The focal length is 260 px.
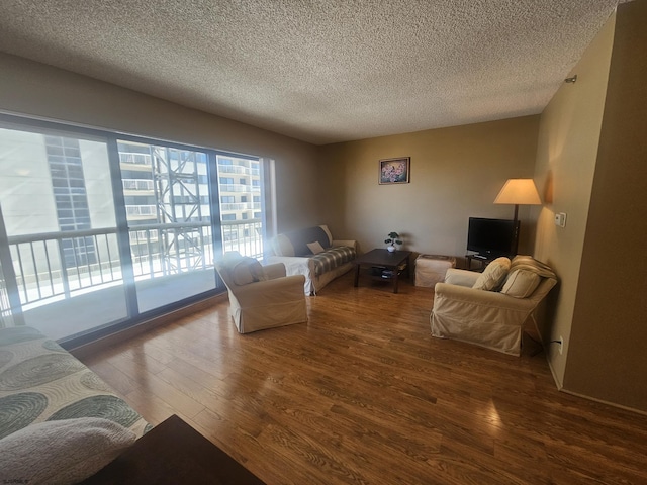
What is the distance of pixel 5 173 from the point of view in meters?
2.27

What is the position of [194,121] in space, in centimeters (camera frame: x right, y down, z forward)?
(-148, -139, 300)

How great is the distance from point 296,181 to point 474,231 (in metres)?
2.98

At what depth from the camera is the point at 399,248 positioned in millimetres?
4637

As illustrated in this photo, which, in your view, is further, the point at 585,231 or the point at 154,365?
the point at 154,365

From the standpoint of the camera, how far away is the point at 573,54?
1979 millimetres

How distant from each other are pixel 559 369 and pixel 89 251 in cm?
478

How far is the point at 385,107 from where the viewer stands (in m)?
3.10

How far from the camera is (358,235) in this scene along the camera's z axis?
5059 millimetres

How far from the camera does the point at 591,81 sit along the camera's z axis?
5.73ft

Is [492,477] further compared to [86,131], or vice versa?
[86,131]

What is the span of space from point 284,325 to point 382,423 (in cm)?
147

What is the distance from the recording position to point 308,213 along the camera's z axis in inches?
200

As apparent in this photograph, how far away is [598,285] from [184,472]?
2.33 m

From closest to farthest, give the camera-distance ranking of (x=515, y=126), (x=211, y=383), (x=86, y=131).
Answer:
1. (x=211, y=383)
2. (x=86, y=131)
3. (x=515, y=126)

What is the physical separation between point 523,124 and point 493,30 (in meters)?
2.43

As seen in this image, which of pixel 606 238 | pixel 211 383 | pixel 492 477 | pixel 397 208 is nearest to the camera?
pixel 492 477

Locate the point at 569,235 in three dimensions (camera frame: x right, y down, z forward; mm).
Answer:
(1811, -48, 1926)

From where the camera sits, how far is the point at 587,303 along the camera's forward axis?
5.55 feet

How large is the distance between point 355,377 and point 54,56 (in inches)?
128

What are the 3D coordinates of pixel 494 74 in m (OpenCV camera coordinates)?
(1.50, -1.48, 2.29)

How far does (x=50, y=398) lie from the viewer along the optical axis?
1.15 metres

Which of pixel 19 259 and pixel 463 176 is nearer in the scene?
pixel 19 259
